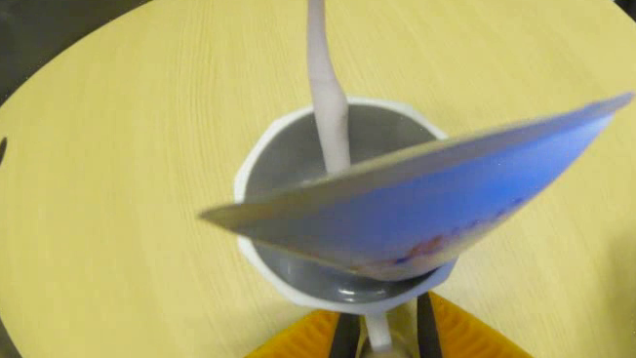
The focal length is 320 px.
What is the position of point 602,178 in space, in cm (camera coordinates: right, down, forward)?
(24.6, 0.1, 18.9)

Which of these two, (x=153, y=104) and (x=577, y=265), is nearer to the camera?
(x=577, y=265)

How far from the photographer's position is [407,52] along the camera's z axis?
26.3 centimetres

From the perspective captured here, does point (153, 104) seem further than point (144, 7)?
No

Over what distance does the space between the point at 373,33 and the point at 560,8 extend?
0.301 meters

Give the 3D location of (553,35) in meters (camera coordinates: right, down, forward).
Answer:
(0.273, -0.200, 0.257)

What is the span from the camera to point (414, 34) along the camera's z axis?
0.272 m

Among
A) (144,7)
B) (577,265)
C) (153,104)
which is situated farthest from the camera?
(144,7)

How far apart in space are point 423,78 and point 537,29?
0.193 m

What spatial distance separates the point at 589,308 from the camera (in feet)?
0.501

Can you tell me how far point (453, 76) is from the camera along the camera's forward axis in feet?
0.809

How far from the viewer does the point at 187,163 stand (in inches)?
9.50

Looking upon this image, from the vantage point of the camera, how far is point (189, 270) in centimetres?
20.8

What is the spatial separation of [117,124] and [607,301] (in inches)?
19.34

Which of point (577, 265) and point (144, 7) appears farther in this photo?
point (144, 7)

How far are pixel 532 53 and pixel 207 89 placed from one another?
0.334 m

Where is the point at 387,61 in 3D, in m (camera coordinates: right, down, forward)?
(0.060, -0.122, 0.261)

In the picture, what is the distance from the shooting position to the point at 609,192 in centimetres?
18.3

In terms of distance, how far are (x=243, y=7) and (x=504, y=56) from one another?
12.02 inches

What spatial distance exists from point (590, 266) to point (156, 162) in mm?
373

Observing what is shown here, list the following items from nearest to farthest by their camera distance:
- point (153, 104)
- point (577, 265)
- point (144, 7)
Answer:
point (577, 265) → point (153, 104) → point (144, 7)

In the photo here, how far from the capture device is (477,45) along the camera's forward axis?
259 mm

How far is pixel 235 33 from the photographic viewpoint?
0.976 ft
